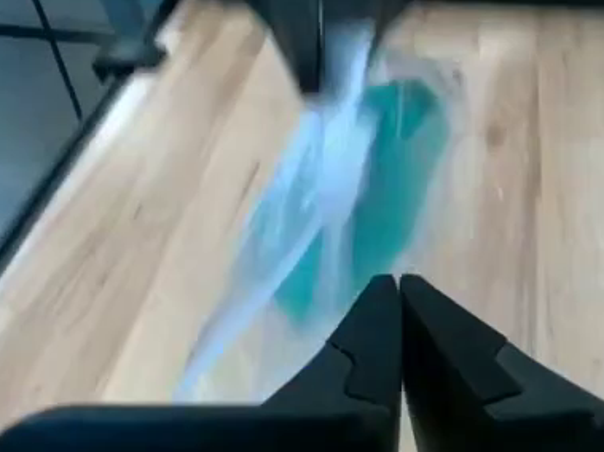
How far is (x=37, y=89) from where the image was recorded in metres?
1.752

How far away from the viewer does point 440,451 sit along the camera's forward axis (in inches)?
2.88

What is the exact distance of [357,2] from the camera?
94 mm

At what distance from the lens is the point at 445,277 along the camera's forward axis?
28.0 centimetres

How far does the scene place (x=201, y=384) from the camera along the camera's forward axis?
26.7cm

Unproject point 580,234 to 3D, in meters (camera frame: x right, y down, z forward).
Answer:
(0.160, 0.005, 0.282)

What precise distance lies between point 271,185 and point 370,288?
247mm

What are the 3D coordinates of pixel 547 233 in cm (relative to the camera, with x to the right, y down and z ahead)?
(14.2, 0.4, 28.6)

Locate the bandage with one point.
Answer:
(396,148)

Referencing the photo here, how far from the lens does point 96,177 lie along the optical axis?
0.365 metres

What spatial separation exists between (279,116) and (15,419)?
240 mm

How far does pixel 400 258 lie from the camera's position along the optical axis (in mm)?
291

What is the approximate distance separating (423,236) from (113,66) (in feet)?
0.975

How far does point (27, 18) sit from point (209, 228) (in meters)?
2.108

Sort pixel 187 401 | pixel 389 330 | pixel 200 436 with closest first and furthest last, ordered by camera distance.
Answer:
pixel 200 436 → pixel 389 330 → pixel 187 401

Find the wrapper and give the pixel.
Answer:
(303, 206)

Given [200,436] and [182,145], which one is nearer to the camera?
[200,436]

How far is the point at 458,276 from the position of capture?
0.280 metres

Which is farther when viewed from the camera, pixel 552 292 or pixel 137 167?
pixel 137 167
